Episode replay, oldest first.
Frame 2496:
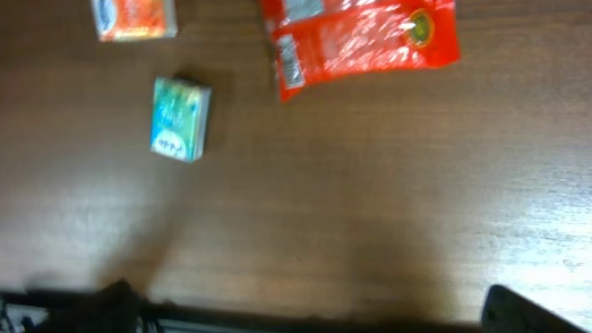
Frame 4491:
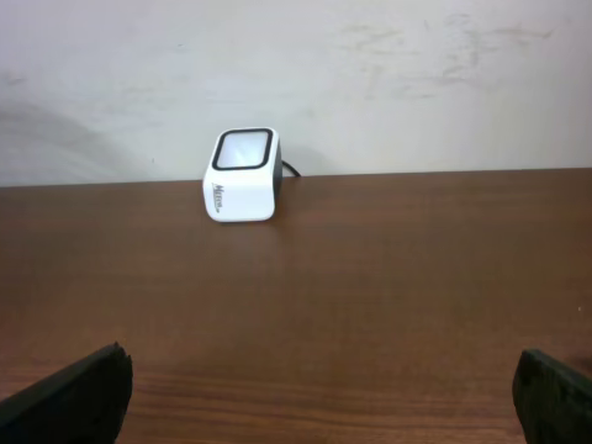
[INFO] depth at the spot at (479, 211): 0.48 m
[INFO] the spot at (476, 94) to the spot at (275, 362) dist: 0.45 m
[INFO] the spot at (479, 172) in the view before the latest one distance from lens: 0.34 m
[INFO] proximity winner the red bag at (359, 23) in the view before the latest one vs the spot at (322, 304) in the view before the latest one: the red bag at (359, 23) in the view before the latest one
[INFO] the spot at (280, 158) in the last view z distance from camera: 0.57 m
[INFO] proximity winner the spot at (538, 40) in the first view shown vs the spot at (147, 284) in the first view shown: the spot at (538, 40) in the first view shown
